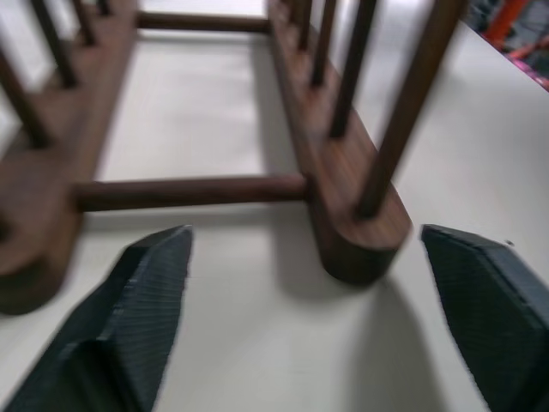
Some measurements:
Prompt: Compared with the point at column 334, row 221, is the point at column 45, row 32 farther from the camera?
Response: Yes

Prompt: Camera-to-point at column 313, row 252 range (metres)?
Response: 0.112 metres

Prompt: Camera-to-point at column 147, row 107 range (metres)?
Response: 0.157 metres

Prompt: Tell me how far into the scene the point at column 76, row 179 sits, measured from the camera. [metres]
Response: 0.108 metres

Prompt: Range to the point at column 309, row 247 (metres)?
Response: 0.113 metres

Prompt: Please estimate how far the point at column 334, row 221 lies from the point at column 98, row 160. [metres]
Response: 0.092 metres

